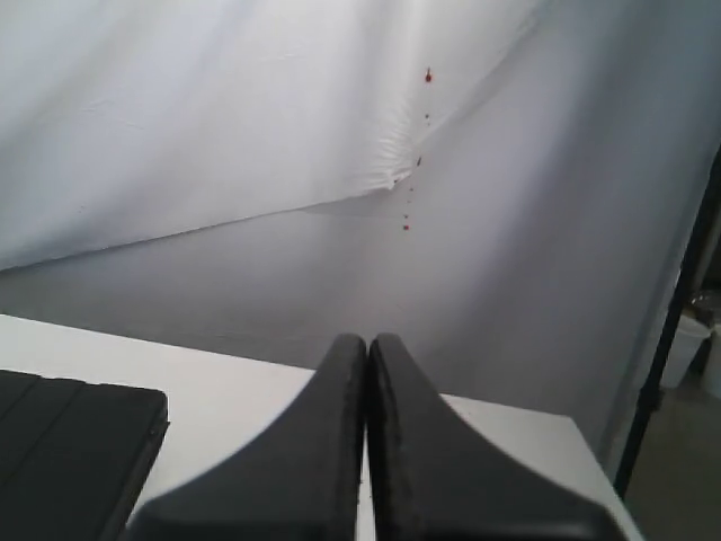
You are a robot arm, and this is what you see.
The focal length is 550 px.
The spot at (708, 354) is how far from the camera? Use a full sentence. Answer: Measured from the camera, the spot at (708, 354) is 280.6 centimetres away.
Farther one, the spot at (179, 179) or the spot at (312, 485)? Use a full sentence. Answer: Of the spot at (179, 179) and the spot at (312, 485), the more distant from the viewpoint is the spot at (179, 179).
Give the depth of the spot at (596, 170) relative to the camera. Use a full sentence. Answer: The photo places the spot at (596, 170) at a depth of 91.9 centimetres.
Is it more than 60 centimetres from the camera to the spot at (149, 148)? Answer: Yes
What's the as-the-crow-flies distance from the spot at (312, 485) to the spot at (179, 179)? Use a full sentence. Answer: Taking depth into account, the spot at (312, 485) and the spot at (179, 179) are 91.0 centimetres apart.
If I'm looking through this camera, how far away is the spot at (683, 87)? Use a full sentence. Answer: Seen from the camera, the spot at (683, 87) lies at a depth of 88.3 centimetres.
